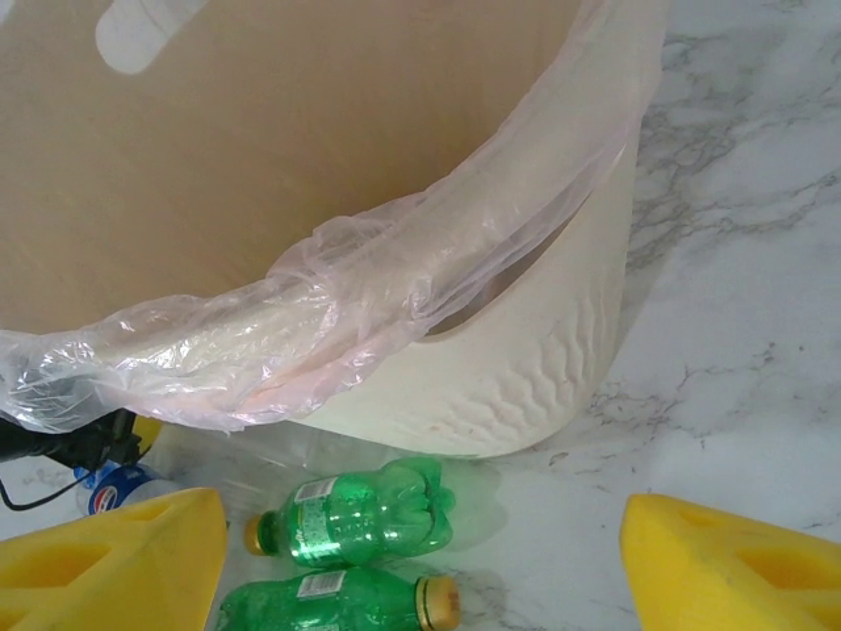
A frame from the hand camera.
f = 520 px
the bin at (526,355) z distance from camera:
197 millimeters
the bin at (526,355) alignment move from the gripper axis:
right: 39 millimeters / down: 23 millimeters
